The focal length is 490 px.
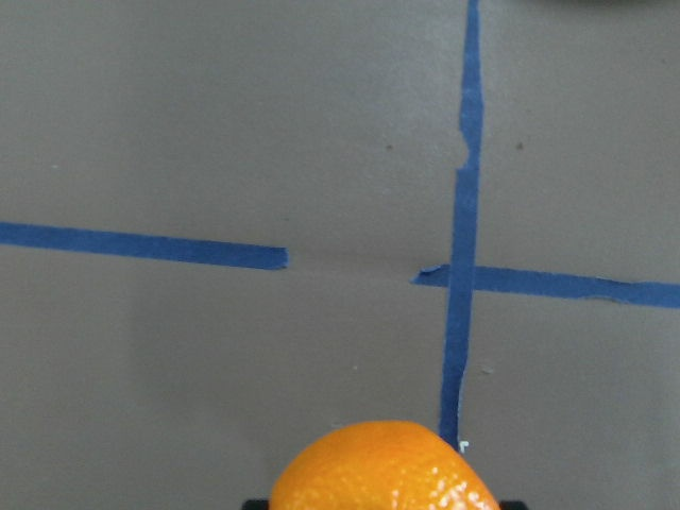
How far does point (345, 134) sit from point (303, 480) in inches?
5.42

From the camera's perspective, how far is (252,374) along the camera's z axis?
20.2 centimetres

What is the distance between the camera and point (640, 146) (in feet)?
0.683

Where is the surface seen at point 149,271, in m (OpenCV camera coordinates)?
(-0.081, 0.008, 0.208)

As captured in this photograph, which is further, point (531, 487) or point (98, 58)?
point (98, 58)

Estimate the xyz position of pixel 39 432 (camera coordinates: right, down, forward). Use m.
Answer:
(-0.124, 0.074, 0.201)

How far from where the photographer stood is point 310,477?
0.142 m

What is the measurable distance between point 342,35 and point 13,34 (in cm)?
15.1

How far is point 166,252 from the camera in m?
0.209

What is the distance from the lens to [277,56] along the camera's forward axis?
218 millimetres

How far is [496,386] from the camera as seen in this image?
7.79 inches

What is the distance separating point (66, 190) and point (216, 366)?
0.101 m

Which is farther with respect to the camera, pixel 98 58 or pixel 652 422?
pixel 98 58

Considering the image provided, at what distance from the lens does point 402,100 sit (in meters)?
0.214

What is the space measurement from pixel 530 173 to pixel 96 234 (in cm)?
18.7

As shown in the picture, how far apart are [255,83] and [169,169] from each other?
5.3 cm

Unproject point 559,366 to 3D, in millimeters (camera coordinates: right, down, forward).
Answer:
(88, 45, 198)

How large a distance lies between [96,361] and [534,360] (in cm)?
18.0

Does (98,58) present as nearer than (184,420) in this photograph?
No

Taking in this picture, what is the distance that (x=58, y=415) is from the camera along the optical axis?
202 millimetres

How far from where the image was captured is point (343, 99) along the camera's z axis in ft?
0.705
